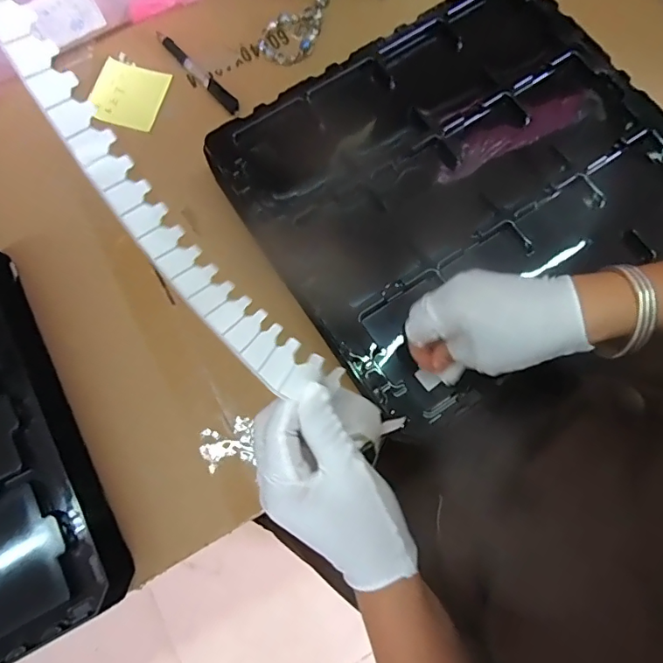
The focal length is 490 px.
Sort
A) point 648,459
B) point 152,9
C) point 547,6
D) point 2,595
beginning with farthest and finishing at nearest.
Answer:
point 152,9, point 547,6, point 2,595, point 648,459

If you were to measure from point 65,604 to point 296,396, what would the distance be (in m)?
0.262

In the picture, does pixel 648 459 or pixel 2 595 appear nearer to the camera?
pixel 648 459

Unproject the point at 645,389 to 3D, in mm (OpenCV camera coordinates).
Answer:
(186, 34, 291)

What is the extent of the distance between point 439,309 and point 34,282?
392 mm

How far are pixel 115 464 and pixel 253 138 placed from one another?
1.070 feet

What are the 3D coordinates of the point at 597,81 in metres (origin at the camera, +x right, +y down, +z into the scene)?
(0.254, -0.238, 0.471)

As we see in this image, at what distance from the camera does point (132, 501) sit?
44.2 cm

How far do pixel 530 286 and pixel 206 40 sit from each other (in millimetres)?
459

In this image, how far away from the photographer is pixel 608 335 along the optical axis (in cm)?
33.2

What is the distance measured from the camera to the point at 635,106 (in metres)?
0.460

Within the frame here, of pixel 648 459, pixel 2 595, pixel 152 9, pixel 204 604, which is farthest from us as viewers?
pixel 204 604

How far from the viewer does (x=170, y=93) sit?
21.37 inches

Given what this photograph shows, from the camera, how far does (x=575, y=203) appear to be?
1.458 feet

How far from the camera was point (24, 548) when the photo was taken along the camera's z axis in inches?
14.63

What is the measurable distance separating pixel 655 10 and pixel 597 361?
47.9cm

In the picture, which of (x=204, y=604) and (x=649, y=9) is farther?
(x=204, y=604)

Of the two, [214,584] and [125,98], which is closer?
[125,98]

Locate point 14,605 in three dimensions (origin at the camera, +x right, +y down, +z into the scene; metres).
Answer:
(-0.233, 0.202, 0.363)

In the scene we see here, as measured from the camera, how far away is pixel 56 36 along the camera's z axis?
0.515m

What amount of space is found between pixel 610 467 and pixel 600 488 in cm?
1.4

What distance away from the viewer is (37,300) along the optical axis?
0.481m

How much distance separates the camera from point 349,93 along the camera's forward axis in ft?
1.565
